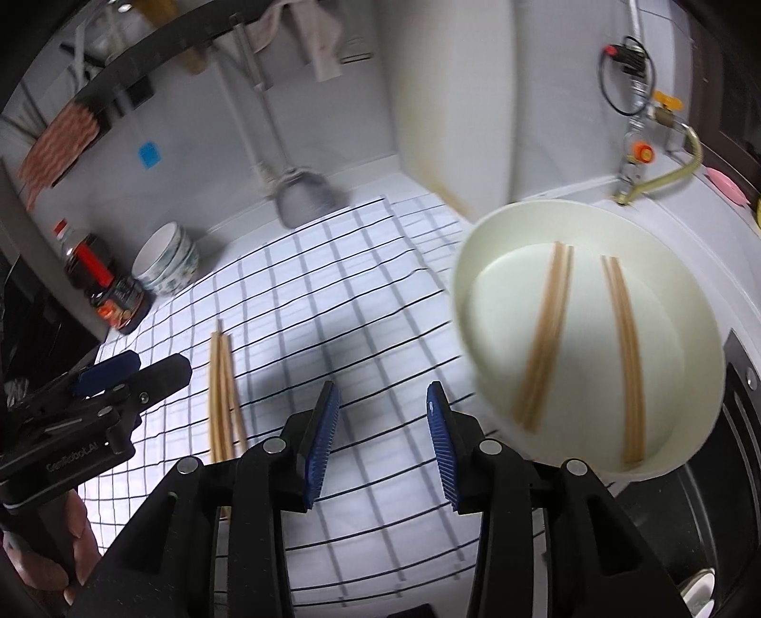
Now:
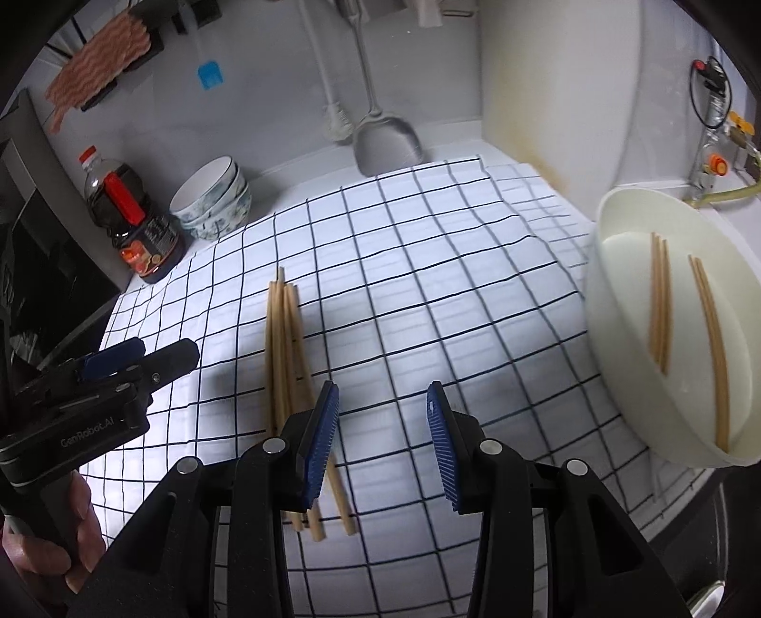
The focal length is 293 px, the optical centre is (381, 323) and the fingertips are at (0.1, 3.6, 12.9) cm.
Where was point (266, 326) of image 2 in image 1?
[209, 369]
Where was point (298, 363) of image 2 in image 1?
[230, 399]
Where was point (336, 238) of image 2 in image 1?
[260, 291]
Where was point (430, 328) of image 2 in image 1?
[321, 364]
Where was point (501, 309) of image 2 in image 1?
[384, 342]
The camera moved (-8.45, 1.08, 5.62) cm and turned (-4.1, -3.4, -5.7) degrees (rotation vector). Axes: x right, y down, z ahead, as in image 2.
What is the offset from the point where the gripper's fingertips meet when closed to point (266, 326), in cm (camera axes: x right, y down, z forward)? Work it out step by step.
Same point in image 1: (209, 369)
Lens distortion: too large to triangulate
Estimated depth ≈ 27.2 cm
Right of the camera ≈ -11.3 cm
Down from the camera ≈ 0.3 cm
From the fingertips = (right, down, depth) − fingertips = (-11.3, 0.3, 27.2) − (0.1, 3.6, 12.9) = (-11.4, -3.3, 14.3) cm
If I closed now, would that point be between the fingertips? no
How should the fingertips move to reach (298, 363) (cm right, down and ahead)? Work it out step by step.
Same point in image 1: (230, 399)
Lens distortion: too large to triangulate
Estimated depth ≈ 24.7 cm
Right of the camera ≈ -7.3 cm
Down from the camera ≈ 3.5 cm
From the fingertips = (right, down, depth) − fingertips = (-7.3, 3.5, 24.7) − (0.1, 3.6, 12.9) = (-7.4, -0.1, 11.8) cm
If I closed now, would that point be between the fingertips? no
